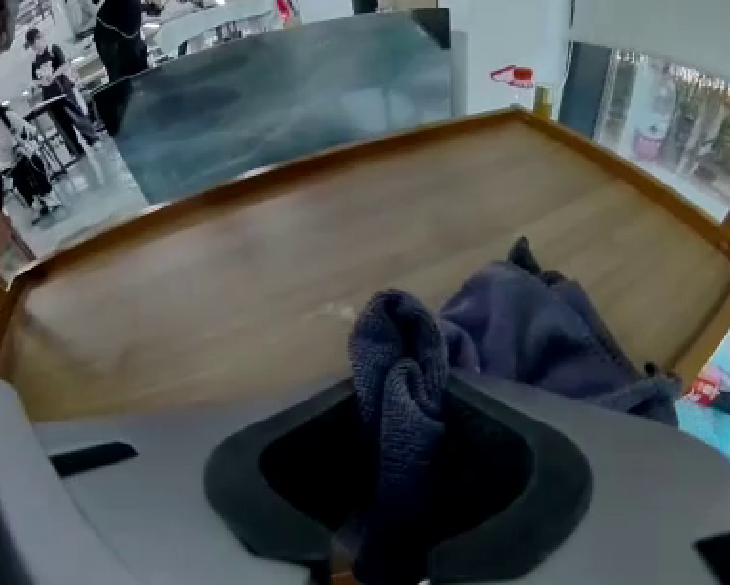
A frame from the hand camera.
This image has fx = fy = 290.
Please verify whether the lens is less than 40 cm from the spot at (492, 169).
yes
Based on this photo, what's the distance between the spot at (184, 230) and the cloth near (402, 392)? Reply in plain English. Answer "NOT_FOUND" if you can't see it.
25.0 cm or so.
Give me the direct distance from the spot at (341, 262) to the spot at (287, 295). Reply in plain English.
Somewhere around 4.0 cm.
